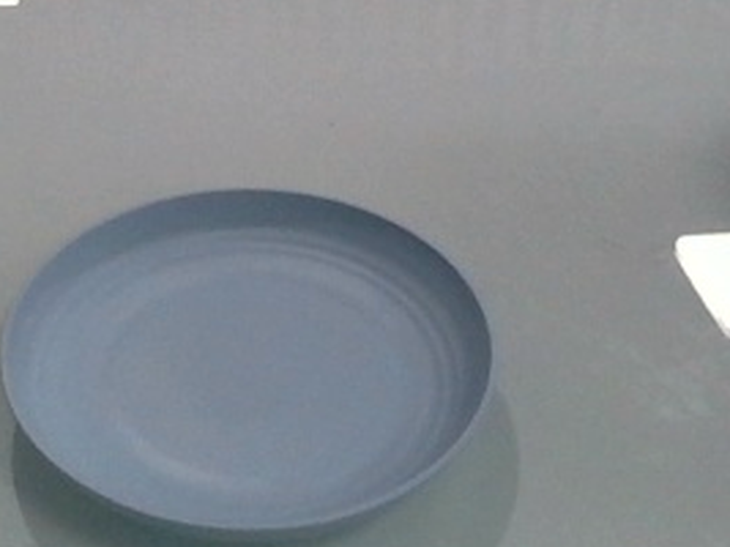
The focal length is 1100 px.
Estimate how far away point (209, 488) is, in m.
0.409
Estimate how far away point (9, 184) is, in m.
0.593
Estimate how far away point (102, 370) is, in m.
0.461
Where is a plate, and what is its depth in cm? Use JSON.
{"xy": [247, 354], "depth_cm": 47.0}
